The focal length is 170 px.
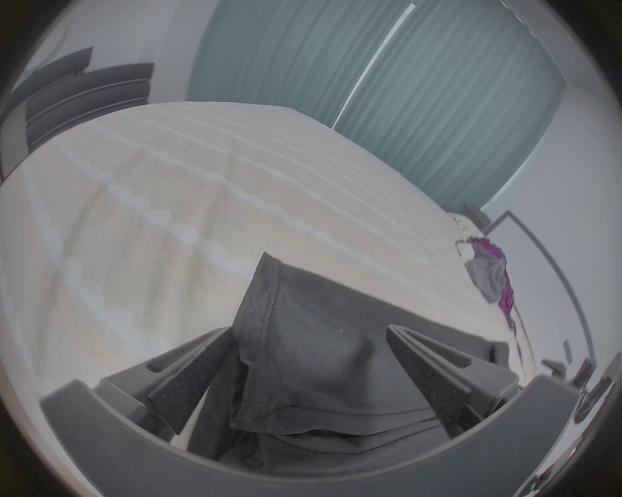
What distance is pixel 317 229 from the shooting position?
0.185 metres

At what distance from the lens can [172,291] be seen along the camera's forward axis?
0.275ft

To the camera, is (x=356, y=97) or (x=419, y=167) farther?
(x=419, y=167)

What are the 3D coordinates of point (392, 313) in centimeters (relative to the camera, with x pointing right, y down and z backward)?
(8.0, 6.4, -15.0)

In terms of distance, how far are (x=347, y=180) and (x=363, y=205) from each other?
8.8 centimetres

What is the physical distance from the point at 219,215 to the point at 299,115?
1094mm

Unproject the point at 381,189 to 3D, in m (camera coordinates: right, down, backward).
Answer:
(0.199, -0.168, -0.438)

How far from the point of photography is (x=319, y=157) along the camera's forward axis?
1.198ft

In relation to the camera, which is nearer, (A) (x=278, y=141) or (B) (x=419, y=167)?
(A) (x=278, y=141)

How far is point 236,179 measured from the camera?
17.5cm

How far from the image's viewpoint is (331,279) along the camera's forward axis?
148 millimetres

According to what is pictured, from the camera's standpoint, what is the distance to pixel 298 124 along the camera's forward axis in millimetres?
592

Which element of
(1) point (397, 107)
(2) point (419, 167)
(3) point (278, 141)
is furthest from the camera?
(2) point (419, 167)

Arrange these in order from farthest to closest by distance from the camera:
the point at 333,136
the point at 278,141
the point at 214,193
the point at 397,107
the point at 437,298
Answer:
1. the point at 397,107
2. the point at 333,136
3. the point at 278,141
4. the point at 437,298
5. the point at 214,193

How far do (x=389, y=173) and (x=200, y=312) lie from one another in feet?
3.028

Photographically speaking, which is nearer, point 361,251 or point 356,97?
point 361,251

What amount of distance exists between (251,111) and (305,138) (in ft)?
0.803

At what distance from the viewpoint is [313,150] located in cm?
38.5

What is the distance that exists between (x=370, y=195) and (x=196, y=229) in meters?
0.338

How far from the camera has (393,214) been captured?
1.133 feet

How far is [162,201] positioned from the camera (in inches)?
4.48

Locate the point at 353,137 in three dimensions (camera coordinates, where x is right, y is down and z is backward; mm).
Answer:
(363, -932, -1233)

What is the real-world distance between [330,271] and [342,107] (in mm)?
1507
